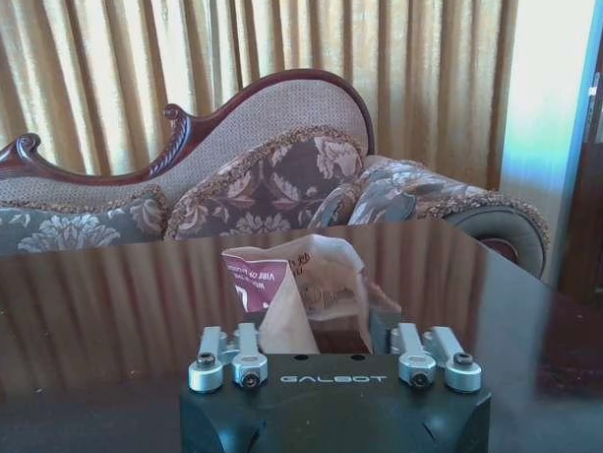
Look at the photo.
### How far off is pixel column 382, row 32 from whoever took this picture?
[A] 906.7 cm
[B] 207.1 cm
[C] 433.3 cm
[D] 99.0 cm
[B]

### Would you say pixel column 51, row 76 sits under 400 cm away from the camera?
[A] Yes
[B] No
[A]

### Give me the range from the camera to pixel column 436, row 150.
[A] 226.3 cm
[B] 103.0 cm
[A]

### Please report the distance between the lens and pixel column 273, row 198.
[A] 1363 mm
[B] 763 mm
[A]

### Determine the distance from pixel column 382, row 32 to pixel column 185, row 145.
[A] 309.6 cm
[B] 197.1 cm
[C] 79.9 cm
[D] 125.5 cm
[D]

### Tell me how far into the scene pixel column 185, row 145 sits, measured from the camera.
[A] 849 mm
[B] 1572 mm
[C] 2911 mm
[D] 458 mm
[B]

